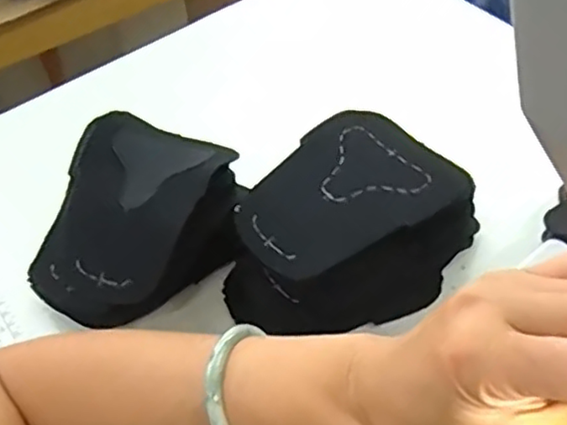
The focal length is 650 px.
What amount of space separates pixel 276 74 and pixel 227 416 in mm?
666

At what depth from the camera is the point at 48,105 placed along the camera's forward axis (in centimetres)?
61.0

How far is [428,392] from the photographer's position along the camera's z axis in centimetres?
22.4

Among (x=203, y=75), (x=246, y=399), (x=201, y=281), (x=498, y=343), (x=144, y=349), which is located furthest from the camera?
(x=203, y=75)

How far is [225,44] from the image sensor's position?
80.5 centimetres

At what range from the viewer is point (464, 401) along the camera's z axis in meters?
0.21

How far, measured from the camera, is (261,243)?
395mm

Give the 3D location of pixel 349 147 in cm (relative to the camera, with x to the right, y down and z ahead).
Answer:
(4.4, -4.3, 43.4)

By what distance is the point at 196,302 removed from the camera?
0.45 m

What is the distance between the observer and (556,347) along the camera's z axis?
7.50 inches

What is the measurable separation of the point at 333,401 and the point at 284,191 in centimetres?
17.6

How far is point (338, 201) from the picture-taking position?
1.333 ft

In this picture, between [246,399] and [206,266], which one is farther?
[206,266]

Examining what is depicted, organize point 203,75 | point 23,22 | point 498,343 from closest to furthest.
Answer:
1. point 498,343
2. point 23,22
3. point 203,75

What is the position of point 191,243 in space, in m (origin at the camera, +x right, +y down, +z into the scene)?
(-0.059, 0.020, 0.412)

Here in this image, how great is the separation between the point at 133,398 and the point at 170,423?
0.02m

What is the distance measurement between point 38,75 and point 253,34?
0.27m

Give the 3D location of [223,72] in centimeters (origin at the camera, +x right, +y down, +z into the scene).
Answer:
(-7.7, -18.1, 83.5)

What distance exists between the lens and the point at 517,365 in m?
0.20

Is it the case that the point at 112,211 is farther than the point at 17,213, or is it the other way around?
the point at 17,213

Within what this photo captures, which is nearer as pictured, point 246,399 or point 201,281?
point 246,399

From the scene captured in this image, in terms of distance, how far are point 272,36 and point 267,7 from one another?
0.04m

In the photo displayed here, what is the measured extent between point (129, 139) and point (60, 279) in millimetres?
103
